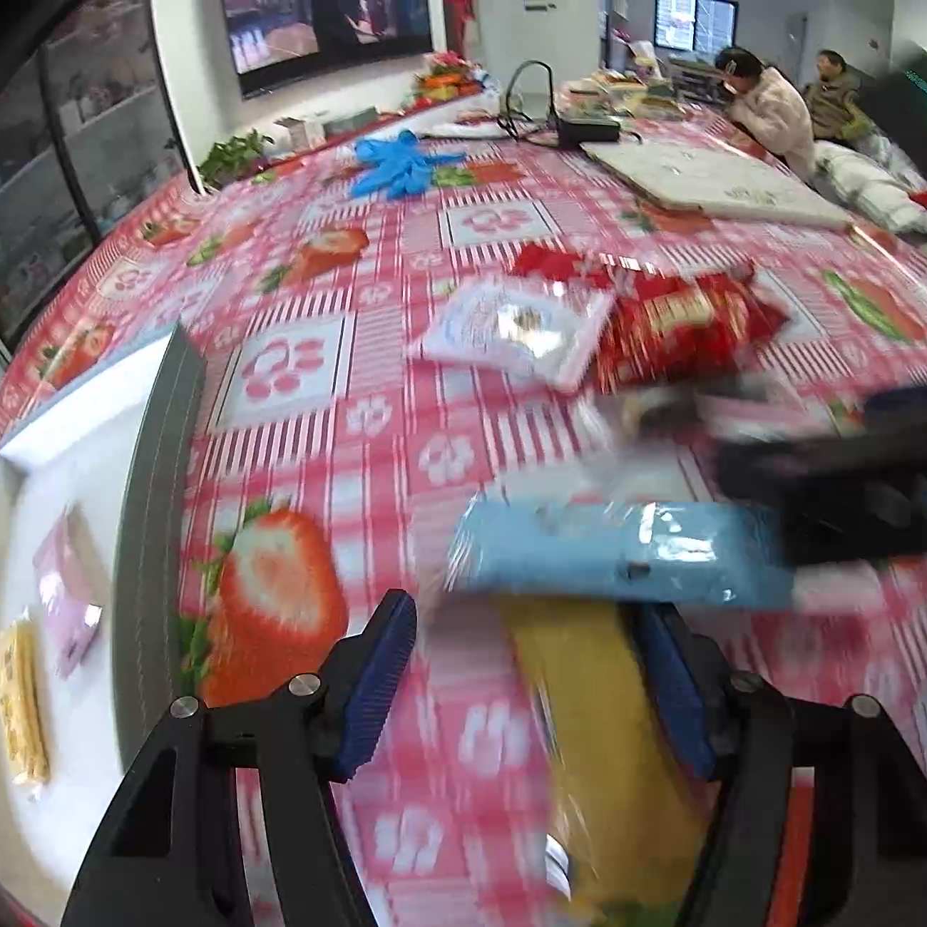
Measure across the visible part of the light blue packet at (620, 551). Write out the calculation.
Real size ≈ 2.4 cm
Opposite edges: (618, 599), (623, 503)
Size in the image = sqrt((623 - 618)^2 + (599 - 503)^2) = 96 px
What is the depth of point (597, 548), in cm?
10.2
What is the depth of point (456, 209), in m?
0.270
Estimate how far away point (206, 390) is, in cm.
17.9
